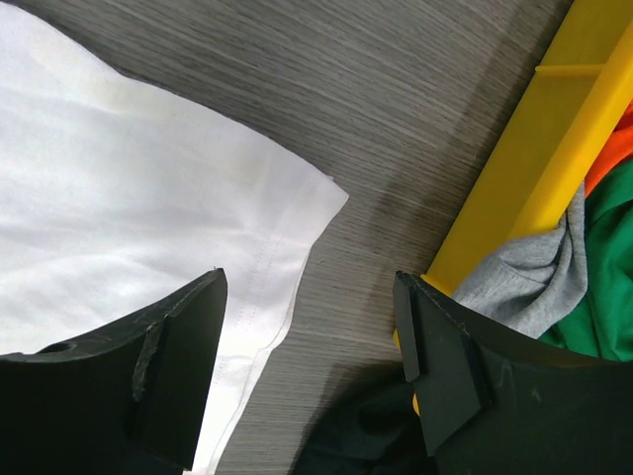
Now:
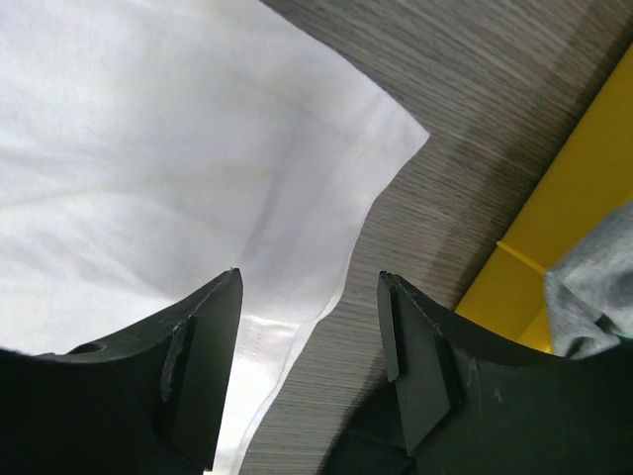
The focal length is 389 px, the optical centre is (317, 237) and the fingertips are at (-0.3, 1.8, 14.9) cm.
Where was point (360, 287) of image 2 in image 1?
[307, 318]
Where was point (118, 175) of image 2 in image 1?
[94, 241]
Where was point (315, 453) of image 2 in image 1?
[279, 468]
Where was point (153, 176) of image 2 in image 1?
[124, 240]
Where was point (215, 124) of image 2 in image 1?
[173, 197]
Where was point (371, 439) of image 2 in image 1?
[328, 452]
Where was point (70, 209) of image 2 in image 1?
[55, 271]
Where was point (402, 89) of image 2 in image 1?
[328, 157]
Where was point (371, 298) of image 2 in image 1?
[318, 327]
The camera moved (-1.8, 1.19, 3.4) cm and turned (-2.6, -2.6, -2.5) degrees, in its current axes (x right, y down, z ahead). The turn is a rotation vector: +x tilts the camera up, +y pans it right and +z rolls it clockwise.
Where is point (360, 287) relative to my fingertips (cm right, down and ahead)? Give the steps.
Same point in image 1: (307, 318)
Lens distortion: small
Corrected for the turn = (307, 318) rotated by (2.6, 2.6, 2.5) degrees = (322, 300)
Shift in x = 322 - 360 = -38 px
Pixels from centre = 322 - 317 = 5 px
Depth = (focal length · move right - pixels from centre · move ahead) / shift = (389 · (-1.8) - 5 · 3.4) / (-38) = (-700.2 - 17) / (-38) = -717.2 / (-38) = 18.9 cm
Right of the camera = (x - centre x) · depth / focal length = (360 - 317) · 18.9 / 389 = 2.1 cm
Down from the camera = (y - centre y) · depth / focal length = (287 - 237) · 18.9 / 389 = 2.4 cm
Offset = (right, down, depth) - fingertips = (2.1, 2.4, 18.9) - (-0.3, 1.8, 14.9) = (2.4, 0.6, 4.0) cm
Between the fingers? no
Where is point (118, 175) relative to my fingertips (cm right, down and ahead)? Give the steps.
Same point in image 1: (94, 241)
Lens distortion: small
Corrected for the turn = (94, 241) rotated by (2.6, 2.6, 2.5) degrees = (117, 214)
Shift in y = 214 - 175 = 39 px
Pixels from centre = 214 - 237 = -23 px
Depth = (focal length · move down - pixels from centre · move ahead) / shift = (389 · 1.19 - (-23) · 3.4) / 39 = (462.91 - (-78.2)) / 39 = 541.11 / 39 = 13.9 cm
Right of the camera = (x - centre x) · depth / focal length = (118 - 317) · 13.9 / 389 = -7.1 cm
Down from the camera = (y - centre y) · depth / focal length = (175 - 237) · 13.9 / 389 = -2.2 cm
Offset = (right, down, depth) - fingertips = (-7.1, -2.2, 13.9) - (-0.3, 1.8, 14.9) = (-6.8, -4.0, -1.0) cm
Between the fingers? no
